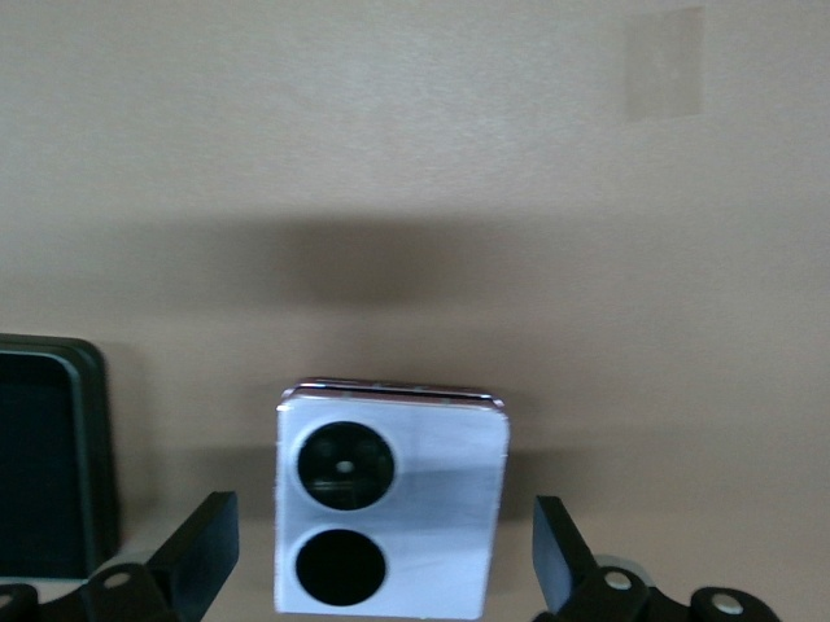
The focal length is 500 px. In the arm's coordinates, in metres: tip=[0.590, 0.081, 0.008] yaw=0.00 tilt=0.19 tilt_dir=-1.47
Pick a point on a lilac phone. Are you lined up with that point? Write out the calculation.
Lilac phone: at (389, 512)
Going straight down, the gripper lands at: (387, 502)
Gap right in the image ~ 0.000 m
Gap up in the image ~ -0.004 m
Image right, in the arm's axes = (cos(yaw), sin(yaw)) = (cos(0.00), sin(0.00)) = (1.000, 0.000)
Image up, in the arm's axes = (-sin(yaw), cos(yaw)) = (0.000, 1.000)
Move = gap right * image right + gap up * image up = 0.000 * (1.000, 0.000) + (-0.004) * (0.000, 1.000) = (0.000, -0.004) m
Goal = tip + move = (0.590, 0.081) + (0.000, -0.004) = (0.590, 0.077) m
Length of the move = sqrt(0.000**2 + (-0.004)**2) = 0.004 m
Lined up (within 0.02 m)? 0.004 < 0.02, so yes
